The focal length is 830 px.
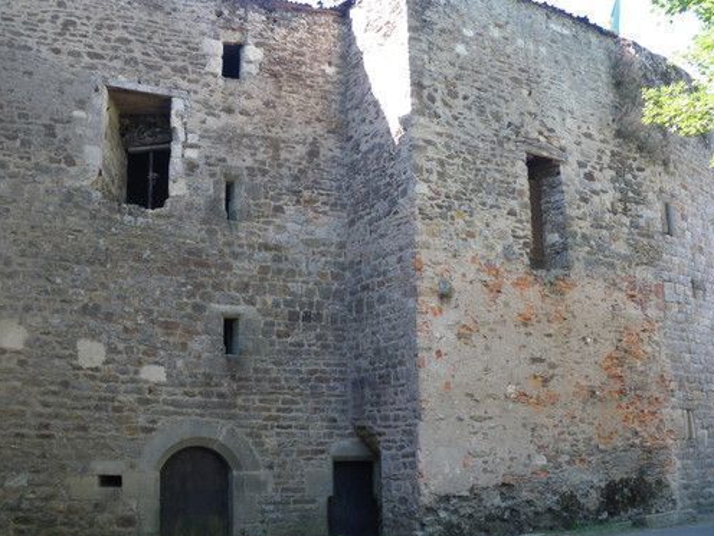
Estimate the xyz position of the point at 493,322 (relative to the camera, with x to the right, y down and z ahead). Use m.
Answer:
(1.73, 0.68, 10.57)

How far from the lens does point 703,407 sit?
12991 mm

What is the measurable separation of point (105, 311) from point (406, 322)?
3.60 meters

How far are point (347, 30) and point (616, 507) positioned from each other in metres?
7.69

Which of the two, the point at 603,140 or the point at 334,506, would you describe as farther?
the point at 603,140

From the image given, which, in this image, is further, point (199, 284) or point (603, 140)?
point (603, 140)

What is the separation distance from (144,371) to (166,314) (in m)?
0.73

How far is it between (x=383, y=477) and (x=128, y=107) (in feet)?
19.2

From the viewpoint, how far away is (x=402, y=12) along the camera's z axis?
1092 cm

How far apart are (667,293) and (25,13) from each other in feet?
32.6

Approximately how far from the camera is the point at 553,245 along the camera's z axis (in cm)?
1187

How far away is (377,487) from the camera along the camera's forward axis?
10573mm

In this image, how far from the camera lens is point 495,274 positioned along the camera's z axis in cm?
1077

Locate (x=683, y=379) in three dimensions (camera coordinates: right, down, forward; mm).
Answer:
(4976, 1702, 12726)

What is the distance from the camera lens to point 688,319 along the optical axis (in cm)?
1311

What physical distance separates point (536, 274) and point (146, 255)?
511 centimetres

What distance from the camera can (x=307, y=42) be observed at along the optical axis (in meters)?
11.9

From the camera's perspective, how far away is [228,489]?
33.5 ft

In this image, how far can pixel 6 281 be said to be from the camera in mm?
9495

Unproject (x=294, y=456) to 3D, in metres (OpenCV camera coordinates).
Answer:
(-0.79, 2.37, 10.57)

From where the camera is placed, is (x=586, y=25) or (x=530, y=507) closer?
(x=530, y=507)
